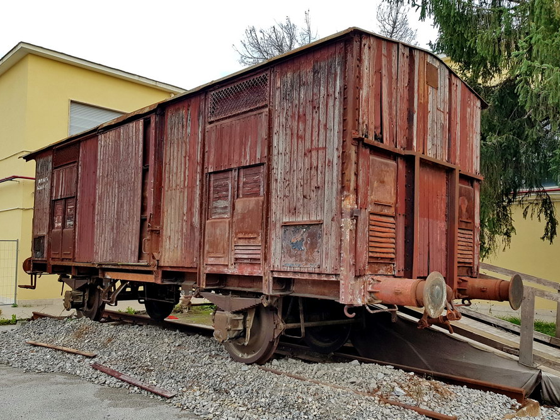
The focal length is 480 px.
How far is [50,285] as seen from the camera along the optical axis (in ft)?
47.5

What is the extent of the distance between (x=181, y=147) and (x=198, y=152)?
536 mm

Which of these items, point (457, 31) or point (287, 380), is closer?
point (287, 380)

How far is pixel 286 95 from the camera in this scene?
624 centimetres

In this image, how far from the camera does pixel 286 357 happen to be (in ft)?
23.4

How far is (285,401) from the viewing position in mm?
5113

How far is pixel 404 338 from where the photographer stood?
736cm

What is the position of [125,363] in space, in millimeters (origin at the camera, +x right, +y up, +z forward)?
(-2240, -2222, 6975)

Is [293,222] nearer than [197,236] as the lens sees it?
Yes

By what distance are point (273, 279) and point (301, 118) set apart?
2.07m

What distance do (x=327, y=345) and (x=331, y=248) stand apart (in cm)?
268

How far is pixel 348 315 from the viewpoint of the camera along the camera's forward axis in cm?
543

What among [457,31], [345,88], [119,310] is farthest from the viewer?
[119,310]

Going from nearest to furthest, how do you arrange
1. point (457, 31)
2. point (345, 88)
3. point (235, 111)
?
point (345, 88)
point (235, 111)
point (457, 31)

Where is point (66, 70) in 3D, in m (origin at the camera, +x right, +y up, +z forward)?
(-6.85, 4.47, 15.42)

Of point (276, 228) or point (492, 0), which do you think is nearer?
point (276, 228)

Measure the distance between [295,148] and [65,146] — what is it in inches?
286

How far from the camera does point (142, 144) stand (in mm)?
8597

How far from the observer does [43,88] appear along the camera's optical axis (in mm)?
14917

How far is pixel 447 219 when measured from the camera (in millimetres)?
6630

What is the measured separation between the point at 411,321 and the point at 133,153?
222 inches

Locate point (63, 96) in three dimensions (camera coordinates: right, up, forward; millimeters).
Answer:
(-6921, 3633, 15399)

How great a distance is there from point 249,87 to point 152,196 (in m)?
2.72
